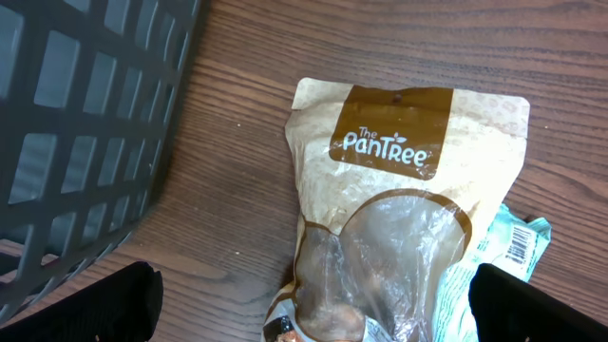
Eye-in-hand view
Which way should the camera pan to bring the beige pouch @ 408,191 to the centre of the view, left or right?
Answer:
right
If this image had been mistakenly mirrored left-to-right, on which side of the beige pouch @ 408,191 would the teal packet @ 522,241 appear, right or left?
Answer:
left
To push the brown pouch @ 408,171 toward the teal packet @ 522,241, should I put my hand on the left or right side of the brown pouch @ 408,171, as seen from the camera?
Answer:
left
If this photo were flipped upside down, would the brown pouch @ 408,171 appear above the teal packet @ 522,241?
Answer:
no
